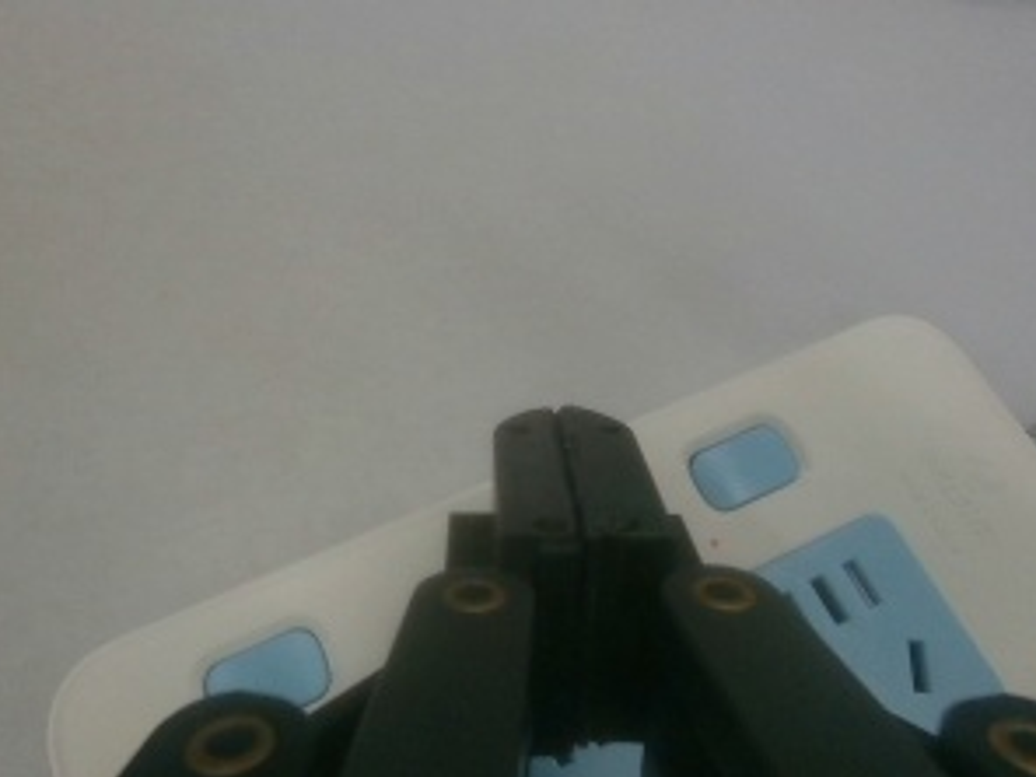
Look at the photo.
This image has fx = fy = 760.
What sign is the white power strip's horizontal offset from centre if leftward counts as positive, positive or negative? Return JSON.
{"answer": "negative"}

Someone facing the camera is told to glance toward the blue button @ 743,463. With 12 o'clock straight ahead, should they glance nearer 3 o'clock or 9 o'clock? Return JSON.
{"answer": "9 o'clock"}

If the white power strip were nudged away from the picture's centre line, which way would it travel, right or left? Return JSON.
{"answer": "right"}

